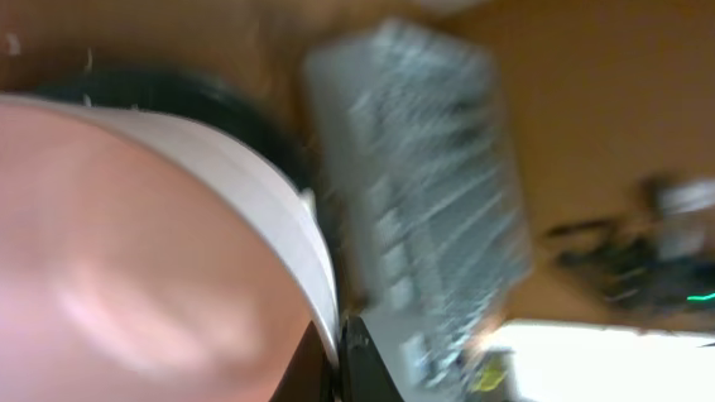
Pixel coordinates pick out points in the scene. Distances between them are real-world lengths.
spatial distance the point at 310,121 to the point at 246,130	0.120 meters
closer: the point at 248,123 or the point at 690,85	The point at 248,123
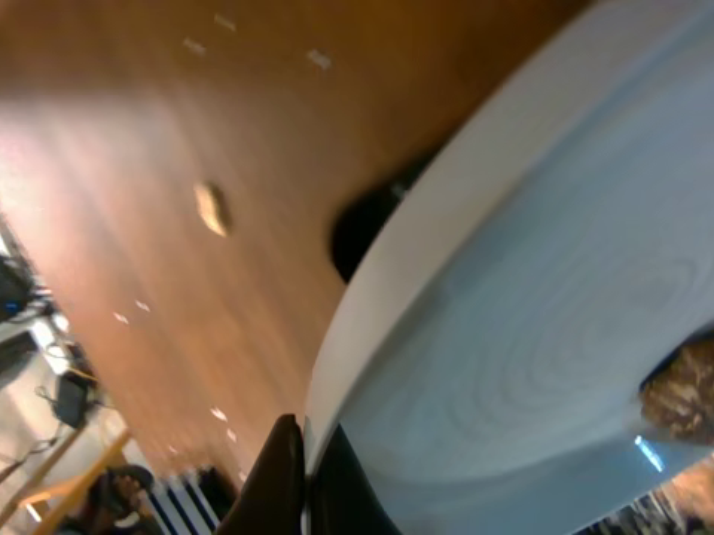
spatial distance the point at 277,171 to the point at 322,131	0.035 meters
